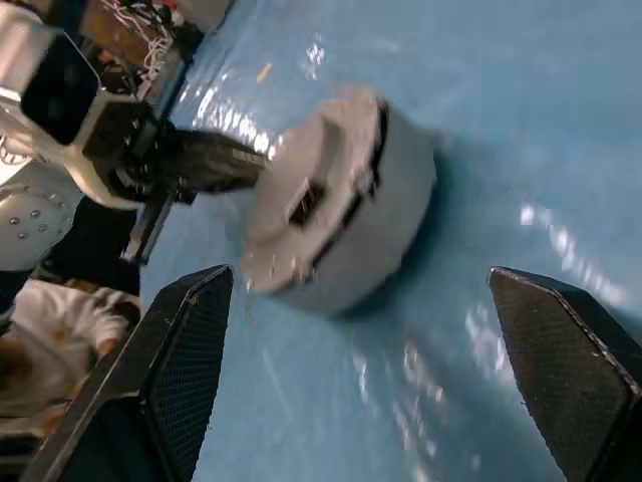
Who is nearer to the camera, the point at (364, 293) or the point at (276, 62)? point at (364, 293)
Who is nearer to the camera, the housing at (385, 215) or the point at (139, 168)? housing at (385, 215)
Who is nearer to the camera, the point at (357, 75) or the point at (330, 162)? point at (330, 162)
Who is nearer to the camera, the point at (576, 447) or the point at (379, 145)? point at (576, 447)
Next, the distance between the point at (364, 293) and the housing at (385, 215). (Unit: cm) 3.3
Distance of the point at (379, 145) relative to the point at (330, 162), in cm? 2.1
